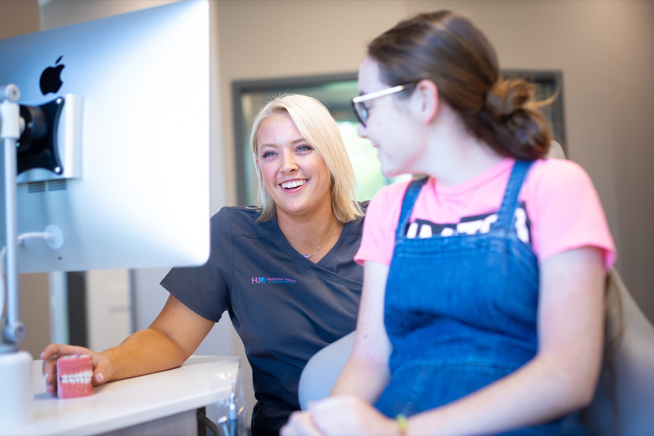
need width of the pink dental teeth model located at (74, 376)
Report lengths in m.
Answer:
0.060
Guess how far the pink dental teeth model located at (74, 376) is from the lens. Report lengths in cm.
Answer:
156.4
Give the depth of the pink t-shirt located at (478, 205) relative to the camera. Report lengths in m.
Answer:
1.467
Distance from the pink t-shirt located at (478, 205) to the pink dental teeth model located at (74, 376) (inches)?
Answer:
30.1
